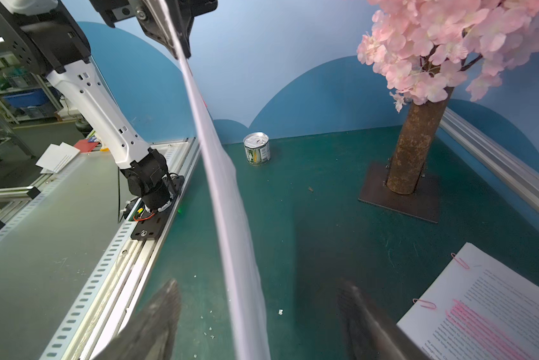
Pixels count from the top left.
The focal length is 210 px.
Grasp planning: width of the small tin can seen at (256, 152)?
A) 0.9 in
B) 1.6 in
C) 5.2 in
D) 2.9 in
D
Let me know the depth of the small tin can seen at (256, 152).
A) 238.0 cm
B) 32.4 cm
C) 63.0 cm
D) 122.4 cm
C
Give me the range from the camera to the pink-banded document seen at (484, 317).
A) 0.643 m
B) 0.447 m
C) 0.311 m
C
